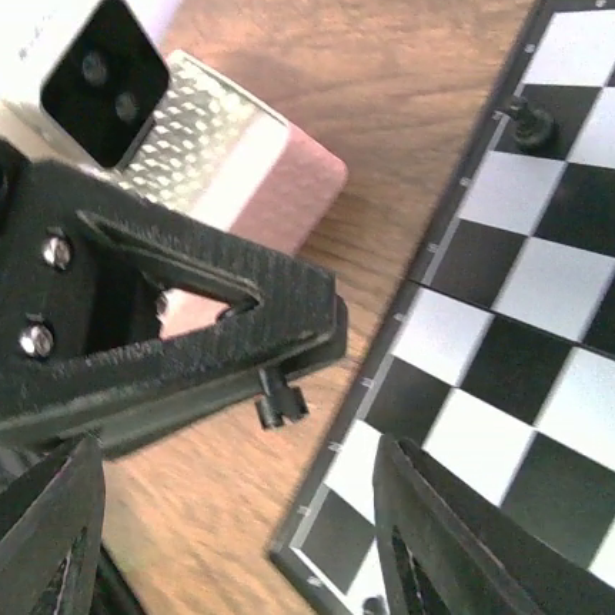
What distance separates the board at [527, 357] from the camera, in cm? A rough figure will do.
around 20 centimetres
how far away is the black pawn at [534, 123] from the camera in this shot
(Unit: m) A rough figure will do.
around 0.22 metres
